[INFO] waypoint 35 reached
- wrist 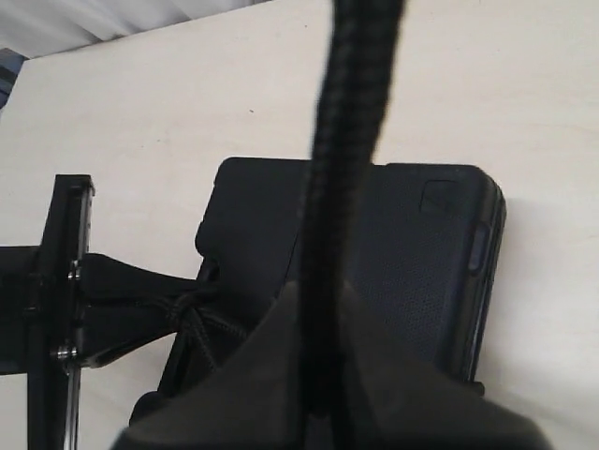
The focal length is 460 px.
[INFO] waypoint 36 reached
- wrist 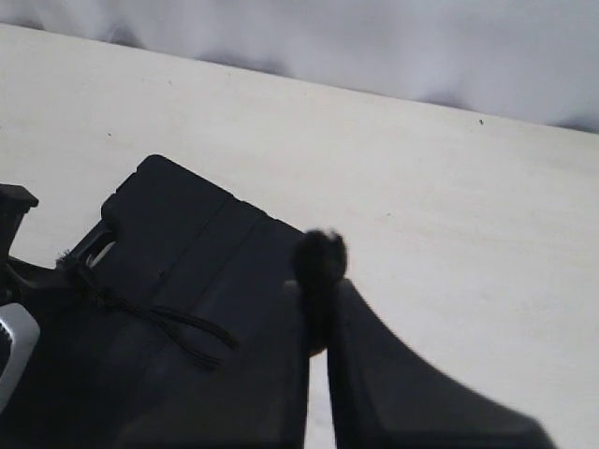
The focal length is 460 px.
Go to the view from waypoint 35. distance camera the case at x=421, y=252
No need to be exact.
~234 mm
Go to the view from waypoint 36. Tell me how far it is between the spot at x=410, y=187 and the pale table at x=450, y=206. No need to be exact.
~48 mm
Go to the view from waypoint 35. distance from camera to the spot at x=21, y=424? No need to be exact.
~451 mm
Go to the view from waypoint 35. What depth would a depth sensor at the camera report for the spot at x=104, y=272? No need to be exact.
~237 mm
